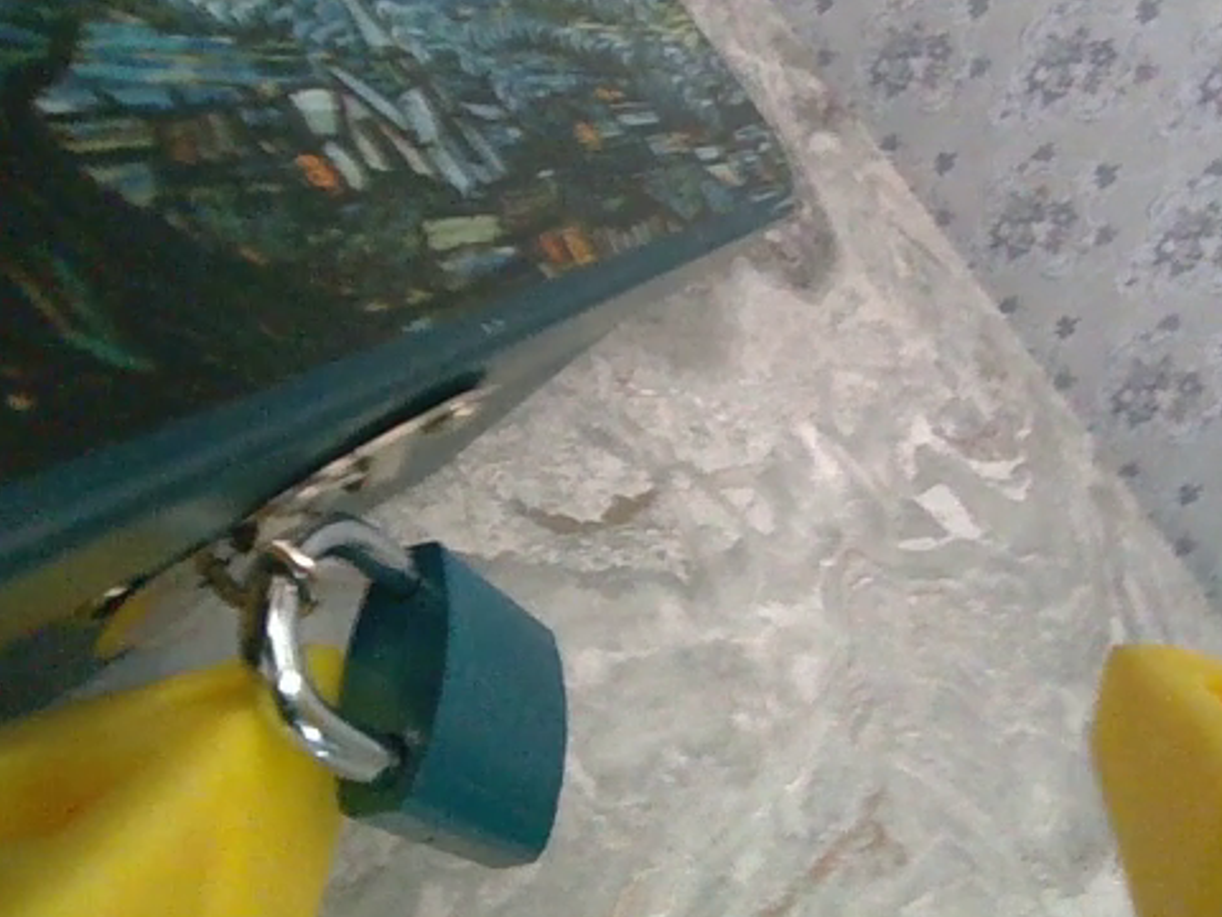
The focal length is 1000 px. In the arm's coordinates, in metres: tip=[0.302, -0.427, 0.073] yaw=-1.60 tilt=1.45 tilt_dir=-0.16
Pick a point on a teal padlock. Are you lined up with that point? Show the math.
Teal padlock: at (454, 706)
Where the gripper would land, going straight down: (375, 893)
Offset right in the image ~ -0.023 m (measured in the arm's xy plane; from this camera angle, the point appears right of the landing spot)
Offset up in the image ~ -0.008 m (measured in the arm's xy plane; from this camera angle, the point appears above the landing spot)
Image right, in the arm's axes = (cos(yaw), sin(yaw)) = (cos(-1.60), sin(-1.60)) = (-0.029, -1.000)
Image up, in the arm's axes = (-sin(yaw), cos(yaw)) = (1.000, -0.029)
Move = offset right * image right + offset up * image up = -0.023 * (-0.029, -1.000) + (-0.008) * (1.000, -0.029) = (-0.007, 0.023) m
New position = tip + move = (0.302, -0.427) + (-0.007, 0.023) = (0.295, -0.404) m
Distance to move = sqrt((-0.007)**2 + 0.023**2) = 0.024 m
Lined up (within 0.02 m)? 0.024 >= 0.02, so no
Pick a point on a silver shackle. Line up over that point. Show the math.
Silver shackle: at (301, 668)
Where the gripper would land, going straight down: (375, 893)
Offset right in the image ~ -0.035 m
Offset up in the image ~ -0.010 m (measured in the arm's xy plane; from this camera angle, the point appears above the landing spot)
Image right, in the arm's axes = (cos(yaw), sin(yaw)) = (cos(-1.60), sin(-1.60)) = (-0.029, -1.000)
Image up, in the arm's axes = (-sin(yaw), cos(yaw)) = (1.000, -0.029)
Move = offset right * image right + offset up * image up = -0.035 * (-0.029, -1.000) + (-0.010) * (1.000, -0.029) = (-0.009, 0.035) m
New position = tip + move = (0.302, -0.427) + (-0.009, 0.035) = (0.293, -0.392) m
Distance to move = sqrt((-0.009)**2 + 0.035**2) = 0.036 m
Already lined up (within 0.02 m)? 0.036 >= 0.02, so no
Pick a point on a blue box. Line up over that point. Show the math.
Blue box: at (263, 146)
Where the gripper would land, going straight down: (375, 893)
Offset right in the image ~ -0.060 m
Offset up in the image ~ 0.002 m
Image right, in the arm's axes = (cos(yaw), sin(yaw)) = (cos(-1.60), sin(-1.60)) = (-0.029, -1.000)
Image up, in the arm's axes = (-sin(yaw), cos(yaw)) = (1.000, -0.029)
Move = offset right * image right + offset up * image up = -0.060 * (-0.029, -1.000) + 0.002 * (1.000, -0.029) = (0.004, 0.060) m
New position = tip + move = (0.302, -0.427) + (0.004, 0.060) = (0.306, -0.367) m
Distance to move = sqrt(0.004**2 + 0.060**2) = 0.060 m
Already lined up (within 0.02 m)? 0.060 >= 0.02, so no
